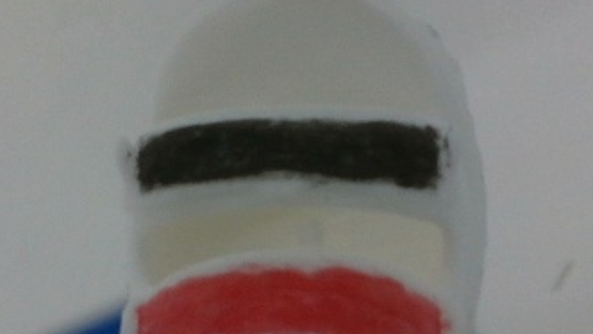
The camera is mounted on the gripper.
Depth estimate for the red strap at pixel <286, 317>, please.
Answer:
3.8 in
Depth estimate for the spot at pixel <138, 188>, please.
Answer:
4.2 in
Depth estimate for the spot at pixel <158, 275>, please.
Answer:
4.2 in
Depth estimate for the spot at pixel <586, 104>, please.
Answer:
8.8 in
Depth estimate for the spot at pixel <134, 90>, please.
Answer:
8.8 in
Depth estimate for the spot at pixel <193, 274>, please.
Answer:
3.9 in
